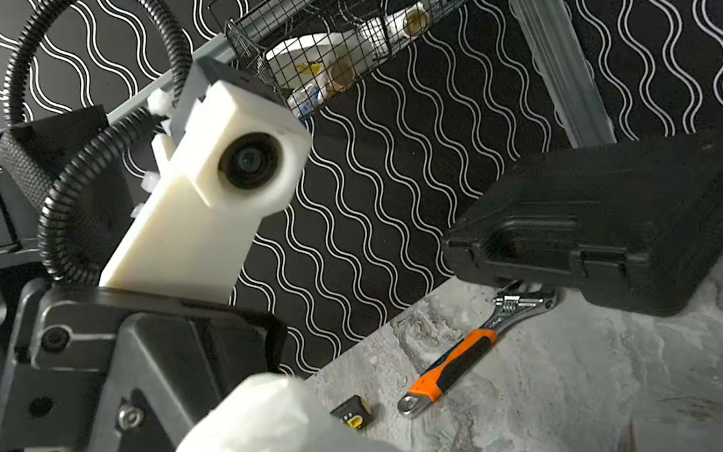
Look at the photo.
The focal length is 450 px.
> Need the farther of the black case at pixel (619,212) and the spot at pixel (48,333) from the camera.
The black case at pixel (619,212)
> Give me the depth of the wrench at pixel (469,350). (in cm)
48.0 cm
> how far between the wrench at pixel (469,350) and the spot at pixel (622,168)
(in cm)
23.2 cm
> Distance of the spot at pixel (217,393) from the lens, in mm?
114 mm
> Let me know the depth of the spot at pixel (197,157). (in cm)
13.1 cm
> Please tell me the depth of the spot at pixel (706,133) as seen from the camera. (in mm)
496 mm
